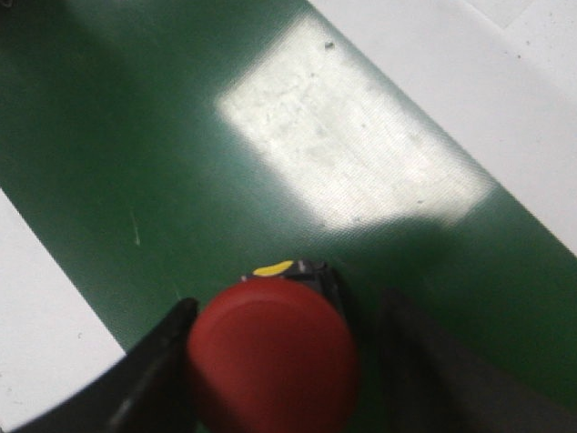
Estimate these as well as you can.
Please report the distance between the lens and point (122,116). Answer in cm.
Point (122,116) lies at roughly 18.8 cm from the camera.
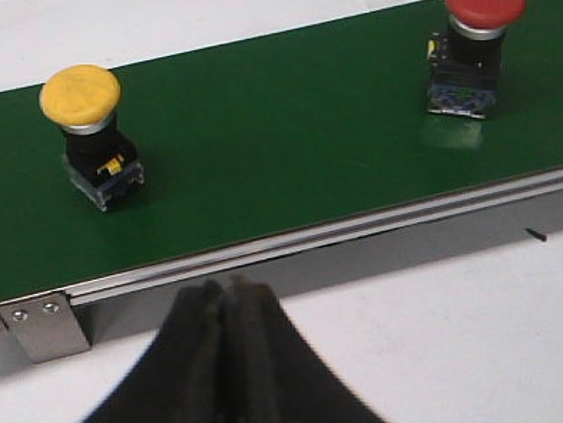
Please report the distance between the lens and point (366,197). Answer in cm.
Point (366,197) lies at roughly 37.8 cm from the camera.
